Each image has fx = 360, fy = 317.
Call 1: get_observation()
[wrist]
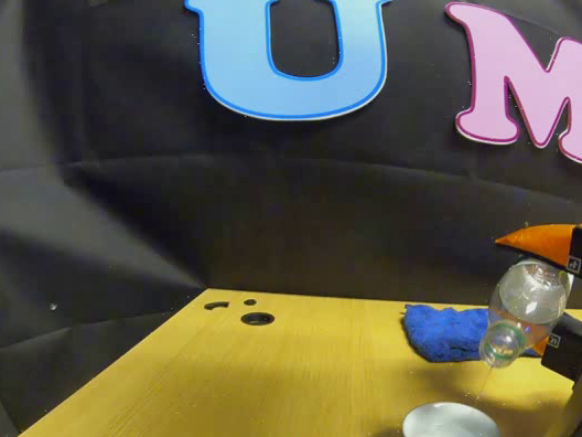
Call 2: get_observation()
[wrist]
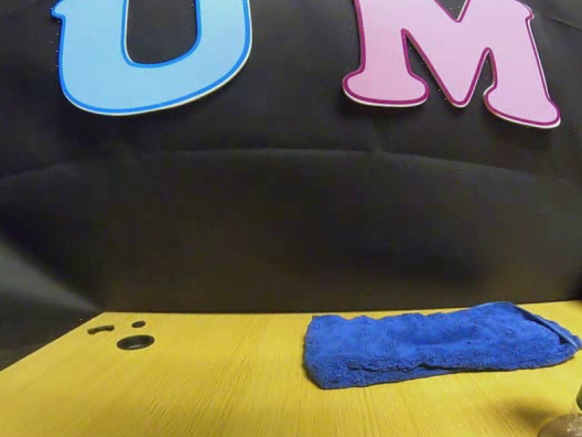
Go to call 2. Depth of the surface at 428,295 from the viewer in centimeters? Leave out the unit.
51

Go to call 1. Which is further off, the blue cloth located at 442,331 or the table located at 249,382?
blue cloth

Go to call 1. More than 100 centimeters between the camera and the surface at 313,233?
no

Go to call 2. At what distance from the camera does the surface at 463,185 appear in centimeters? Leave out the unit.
47

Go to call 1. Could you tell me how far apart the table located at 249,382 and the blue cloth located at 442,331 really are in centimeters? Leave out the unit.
28

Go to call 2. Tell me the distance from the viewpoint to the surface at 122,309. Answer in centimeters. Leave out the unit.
54

